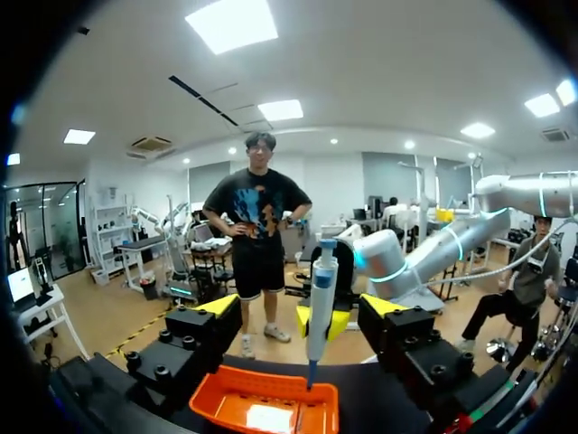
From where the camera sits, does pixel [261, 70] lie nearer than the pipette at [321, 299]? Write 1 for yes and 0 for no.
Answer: 0
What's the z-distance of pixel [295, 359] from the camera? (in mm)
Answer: 1298 mm
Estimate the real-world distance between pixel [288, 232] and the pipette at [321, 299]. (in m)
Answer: 3.504 m
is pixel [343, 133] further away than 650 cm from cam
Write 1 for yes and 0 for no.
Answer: 0
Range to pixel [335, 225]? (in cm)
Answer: 341.7 cm
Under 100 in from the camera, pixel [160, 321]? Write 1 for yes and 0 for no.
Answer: 1
